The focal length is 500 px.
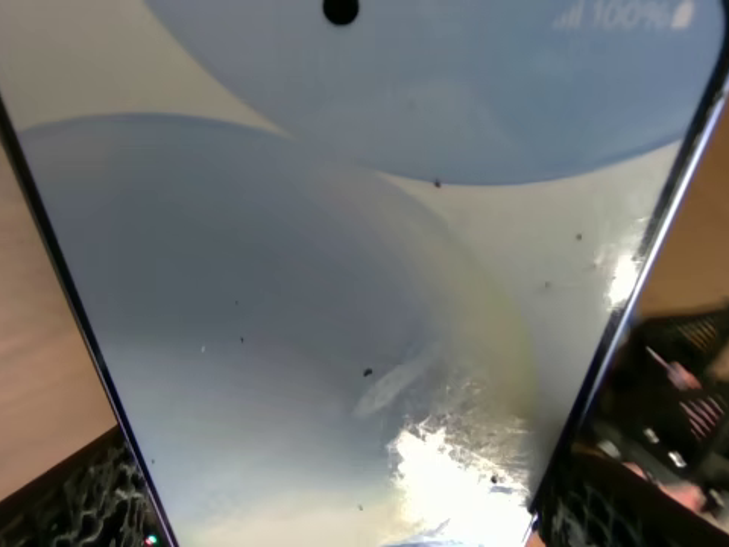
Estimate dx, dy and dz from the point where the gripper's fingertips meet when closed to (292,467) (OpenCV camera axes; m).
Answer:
(-0.009, 0.000, -0.009)

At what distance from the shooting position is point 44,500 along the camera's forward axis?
2.44 inches

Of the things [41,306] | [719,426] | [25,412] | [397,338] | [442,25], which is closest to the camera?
[442,25]

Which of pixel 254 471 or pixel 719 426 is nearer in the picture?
pixel 254 471

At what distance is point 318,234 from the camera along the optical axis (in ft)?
0.20

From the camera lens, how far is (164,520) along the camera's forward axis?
0.09 metres

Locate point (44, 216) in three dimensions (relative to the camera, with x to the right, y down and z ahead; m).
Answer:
(-0.040, -0.007, 0.060)

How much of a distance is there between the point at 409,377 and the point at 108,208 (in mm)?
47

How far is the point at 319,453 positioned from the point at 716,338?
40.1 cm

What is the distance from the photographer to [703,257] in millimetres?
807

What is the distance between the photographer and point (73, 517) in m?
0.07

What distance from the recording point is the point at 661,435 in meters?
0.32

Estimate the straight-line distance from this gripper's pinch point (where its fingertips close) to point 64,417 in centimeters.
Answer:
20.3

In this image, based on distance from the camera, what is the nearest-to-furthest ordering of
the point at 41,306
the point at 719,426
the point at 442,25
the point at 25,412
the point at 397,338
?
the point at 442,25
the point at 397,338
the point at 41,306
the point at 25,412
the point at 719,426

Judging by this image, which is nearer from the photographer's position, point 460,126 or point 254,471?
point 460,126

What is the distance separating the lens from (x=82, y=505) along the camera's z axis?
0.07 meters

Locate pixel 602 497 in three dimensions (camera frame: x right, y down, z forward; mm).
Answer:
(34, 32, 71)

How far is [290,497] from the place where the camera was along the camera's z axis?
0.09m

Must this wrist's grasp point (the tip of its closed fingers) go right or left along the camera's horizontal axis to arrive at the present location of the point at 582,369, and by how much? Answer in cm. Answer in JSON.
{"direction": "right", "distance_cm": 3.5}

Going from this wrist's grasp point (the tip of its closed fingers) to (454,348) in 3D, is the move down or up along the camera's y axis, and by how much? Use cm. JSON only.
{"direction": "up", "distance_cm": 2.3}

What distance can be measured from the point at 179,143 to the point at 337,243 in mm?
22

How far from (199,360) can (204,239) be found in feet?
0.07

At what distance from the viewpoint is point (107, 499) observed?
75 mm

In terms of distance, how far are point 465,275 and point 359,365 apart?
0.02m

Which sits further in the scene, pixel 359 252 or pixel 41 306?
pixel 41 306

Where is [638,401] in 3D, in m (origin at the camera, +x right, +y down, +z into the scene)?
(0.179, 0.084, 0.325)

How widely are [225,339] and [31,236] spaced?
10.1cm
